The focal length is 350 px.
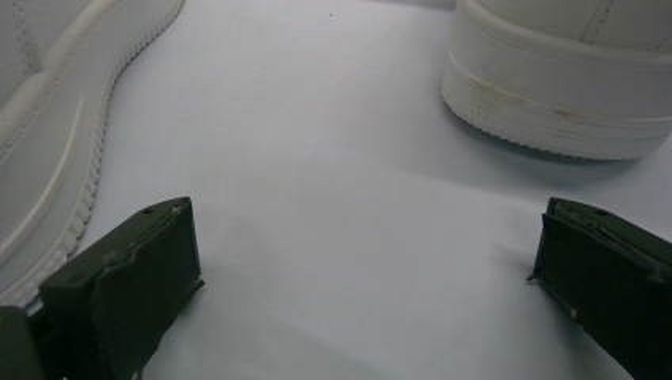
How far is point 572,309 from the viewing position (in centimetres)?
7.5

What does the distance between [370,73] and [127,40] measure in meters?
0.114

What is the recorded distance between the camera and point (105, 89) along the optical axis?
140 mm

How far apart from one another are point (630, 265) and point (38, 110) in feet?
0.466

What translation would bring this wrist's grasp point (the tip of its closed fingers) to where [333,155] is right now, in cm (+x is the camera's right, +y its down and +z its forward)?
(-0.9, -1.9, 1.5)

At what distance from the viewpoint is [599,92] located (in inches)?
3.99

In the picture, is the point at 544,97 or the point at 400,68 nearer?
the point at 544,97

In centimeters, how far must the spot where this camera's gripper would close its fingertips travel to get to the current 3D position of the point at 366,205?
0.3

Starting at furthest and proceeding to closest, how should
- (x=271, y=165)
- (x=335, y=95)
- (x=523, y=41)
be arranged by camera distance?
(x=335, y=95) > (x=271, y=165) > (x=523, y=41)

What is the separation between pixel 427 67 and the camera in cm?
16.4

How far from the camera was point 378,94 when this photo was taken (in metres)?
0.151

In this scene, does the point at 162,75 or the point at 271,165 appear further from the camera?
the point at 162,75

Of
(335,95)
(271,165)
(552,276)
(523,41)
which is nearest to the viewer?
(552,276)

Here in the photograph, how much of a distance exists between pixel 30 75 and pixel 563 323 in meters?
0.150

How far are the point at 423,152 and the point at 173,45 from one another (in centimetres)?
13.9

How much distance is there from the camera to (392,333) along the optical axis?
0.089 m

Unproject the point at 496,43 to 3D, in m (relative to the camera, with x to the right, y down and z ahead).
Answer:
(0.051, -0.046, 0.108)

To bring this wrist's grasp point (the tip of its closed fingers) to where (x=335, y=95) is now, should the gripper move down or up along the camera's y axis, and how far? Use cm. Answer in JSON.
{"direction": "up", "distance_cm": 4.7}

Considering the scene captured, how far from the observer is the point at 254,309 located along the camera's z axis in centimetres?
9.2

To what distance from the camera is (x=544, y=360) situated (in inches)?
3.09

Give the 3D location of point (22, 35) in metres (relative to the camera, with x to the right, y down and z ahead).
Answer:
(-0.083, -0.041, 0.091)

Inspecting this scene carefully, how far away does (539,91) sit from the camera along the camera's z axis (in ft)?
0.352

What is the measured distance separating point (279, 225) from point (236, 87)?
0.252 feet

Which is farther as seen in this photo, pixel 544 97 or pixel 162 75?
pixel 162 75

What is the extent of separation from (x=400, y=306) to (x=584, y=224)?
4.7cm

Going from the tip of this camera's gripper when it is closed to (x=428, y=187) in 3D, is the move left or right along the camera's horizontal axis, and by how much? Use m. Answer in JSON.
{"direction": "right", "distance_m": 0.023}

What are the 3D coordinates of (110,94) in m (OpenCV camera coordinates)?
(-0.097, -0.041, 0.147)
